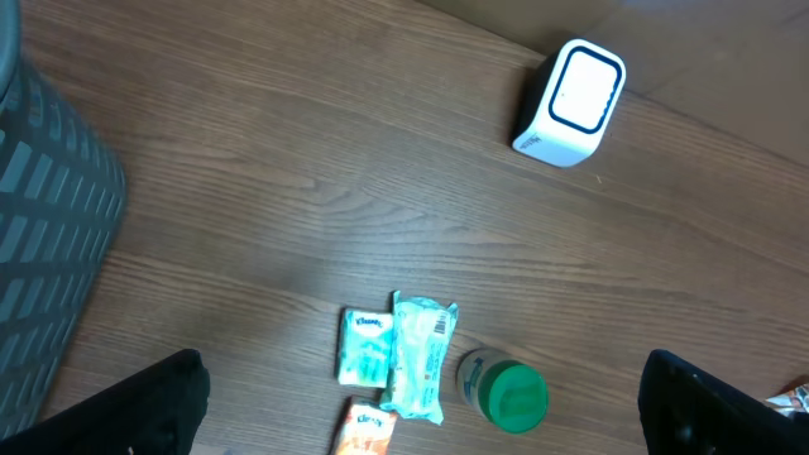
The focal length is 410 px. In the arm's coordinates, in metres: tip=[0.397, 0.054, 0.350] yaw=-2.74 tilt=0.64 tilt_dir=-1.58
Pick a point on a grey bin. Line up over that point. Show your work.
Grey bin: pixel (63, 182)
Spot straight below the gripper: (309, 298)
Gap right in the image ≈ -0.166 m
Gap up in the image ≈ 0.082 m
Image right, in the arm's axes = (cos(yaw), sin(yaw)) = (cos(-2.74), sin(-2.74)) = (-0.920, -0.391)
Image up, in the arm's axes = (-sin(yaw), cos(yaw)) = (0.391, -0.920)
Move = gap right * image right + gap up * image up = -0.166 * (-0.920, -0.391) + 0.082 * (0.391, -0.920) = (0.185, -0.011) m
Goal = tip + move = (0.397, 0.054) + (0.185, -0.011) = (0.582, 0.043) m
Length of the move = sqrt(0.185^2 + (-0.011)^2) = 0.185 m
Lined up before moving (within 0.02 m)? 0.185 >= 0.02, so no
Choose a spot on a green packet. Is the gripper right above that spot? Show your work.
Green packet: pixel (367, 330)
Spot straight below the gripper: (309, 298)
Gap right in the image ≈ 0.057 m
Gap up in the image ≈ -0.031 m
Image right, in the arm's axes = (cos(yaw), sin(yaw)) = (cos(-2.74), sin(-2.74)) = (-0.920, -0.391)
Image up, in the arm's axes = (-sin(yaw), cos(yaw)) = (0.391, -0.920)
Move = gap right * image right + gap up * image up = 0.057 * (-0.920, -0.391) + (-0.031) * (0.391, -0.920) = (-0.065, 0.006) m
Goal = tip + move = (0.397, 0.054) + (-0.065, 0.006) = (0.332, 0.060) m
Length of the move = sqrt((-0.065)^2 + 0.006^2) = 0.065 m
Lined up (within 0.02 m)? 0.065 >= 0.02, so no
